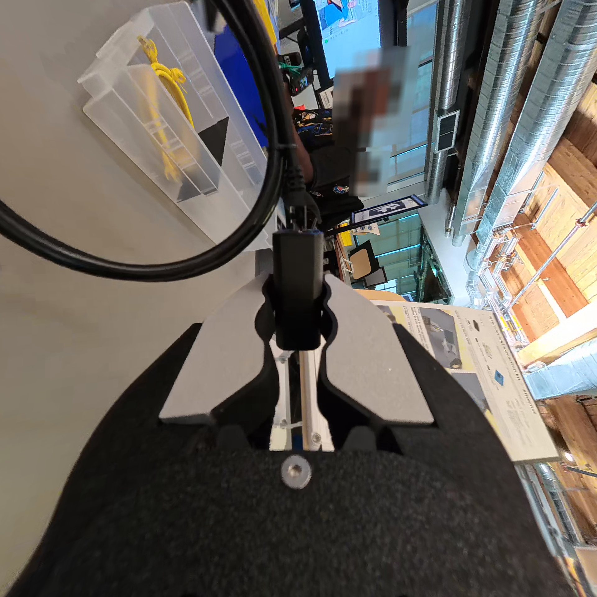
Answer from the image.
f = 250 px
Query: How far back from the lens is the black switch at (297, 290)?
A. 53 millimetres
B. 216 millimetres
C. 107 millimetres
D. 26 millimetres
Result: C
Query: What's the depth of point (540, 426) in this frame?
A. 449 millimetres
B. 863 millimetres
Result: A
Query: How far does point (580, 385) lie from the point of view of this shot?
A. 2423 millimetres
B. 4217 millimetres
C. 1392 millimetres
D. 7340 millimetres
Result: A
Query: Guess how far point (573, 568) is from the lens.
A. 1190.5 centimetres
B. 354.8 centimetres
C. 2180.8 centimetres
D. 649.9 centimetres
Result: B
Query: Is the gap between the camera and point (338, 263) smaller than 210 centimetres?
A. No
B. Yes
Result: A
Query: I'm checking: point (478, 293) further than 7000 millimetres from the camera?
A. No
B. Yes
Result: A
